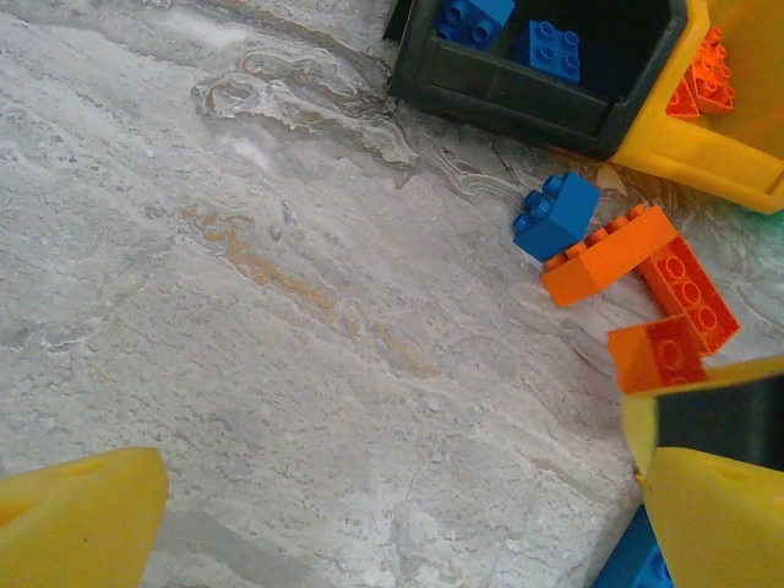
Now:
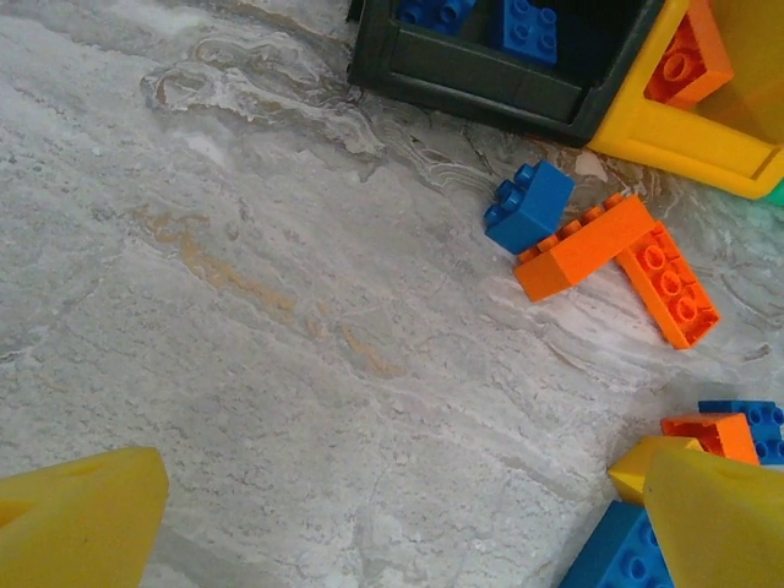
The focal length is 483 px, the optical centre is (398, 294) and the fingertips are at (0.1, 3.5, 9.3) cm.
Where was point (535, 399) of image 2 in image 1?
[564, 403]
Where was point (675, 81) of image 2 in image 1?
[693, 99]
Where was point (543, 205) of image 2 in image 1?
[572, 213]
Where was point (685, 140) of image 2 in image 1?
[704, 155]
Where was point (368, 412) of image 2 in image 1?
[404, 410]
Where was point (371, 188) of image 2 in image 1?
[406, 195]
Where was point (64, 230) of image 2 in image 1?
[118, 227]
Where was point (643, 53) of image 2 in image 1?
[666, 71]
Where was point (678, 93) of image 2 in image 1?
[696, 111]
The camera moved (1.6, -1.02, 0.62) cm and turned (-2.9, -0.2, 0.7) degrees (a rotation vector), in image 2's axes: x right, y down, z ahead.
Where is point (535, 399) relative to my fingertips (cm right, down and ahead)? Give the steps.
In image 1: (564, 403)
Lens distortion: small
Corrected for the turn = (564, 403) rotated by (2.9, 0.2, -0.7) degrees = (565, 376)
Parallax in x = 565 − 535 = 30 px
Pixels from centre = 565 − 398 = 167 px
Depth = (focal length × move right − pixels from centre × move ahead) / parallax = (483 × 1.6 − 167 × 0.62) / 30 = (772.8 − 103.54) / 30 = 669.26 / 30 = 22.3 cm
Right of the camera = (x − centre x) × depth / focal length = (535 − 398) × 22.3 / 483 = 6.3 cm
Down from the camera = (y − centre y) × depth / focal length = (399 − 294) × 22.3 / 483 = 4.8 cm
From the fingertips = (right, down, depth) − fingertips = (6.3, 4.8, 22.3) − (0.1, 3.5, 9.3) = (6.2, 1.3, 13.0) cm
Would the fingertips close on that exact spot? no
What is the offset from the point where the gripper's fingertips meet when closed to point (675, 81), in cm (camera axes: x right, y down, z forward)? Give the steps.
In image 1: (693, 99)
Lens distortion: small
Corrected for the turn = (693, 99) rotated by (2.9, 0.2, -0.7) degrees = (699, 66)
Parallax in x = 699 − 675 = 24 px
Pixels from centre = 699 − 398 = 301 px
Depth = (focal length × move right − pixels from centre × move ahead) / parallax = (483 × 1.6 − 301 × 0.62) / 24 = (772.8 − 186.62) / 24 = 586.18 / 24 = 24.4 cm
Right of the camera ≈ 14.2 cm
Down from the camera ≈ -10.9 cm
From the fingertips = (right, down, depth) − fingertips = (14.2, -10.9, 24.4) − (0.1, 3.5, 9.3) = (14.1, -14.4, 15.1) cm
Would the fingertips close on that exact spot? no
